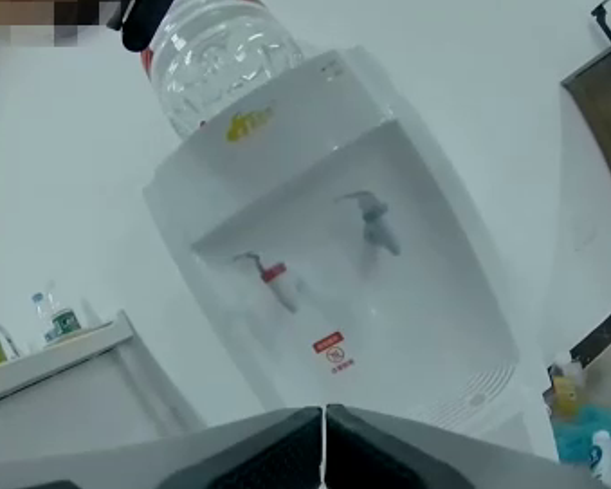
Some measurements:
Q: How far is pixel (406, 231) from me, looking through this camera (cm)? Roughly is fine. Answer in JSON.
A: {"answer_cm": 26}
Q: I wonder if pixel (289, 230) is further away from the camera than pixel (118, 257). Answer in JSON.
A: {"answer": false}
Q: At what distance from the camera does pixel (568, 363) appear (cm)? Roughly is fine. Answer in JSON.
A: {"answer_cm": 44}
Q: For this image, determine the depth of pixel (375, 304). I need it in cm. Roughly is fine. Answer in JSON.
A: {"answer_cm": 28}
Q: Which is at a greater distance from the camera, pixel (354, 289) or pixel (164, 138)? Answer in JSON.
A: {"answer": "pixel (164, 138)"}
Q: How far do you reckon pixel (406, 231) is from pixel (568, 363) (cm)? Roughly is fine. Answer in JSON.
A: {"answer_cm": 62}
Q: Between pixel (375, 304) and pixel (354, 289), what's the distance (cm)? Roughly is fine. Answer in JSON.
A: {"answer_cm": 3}
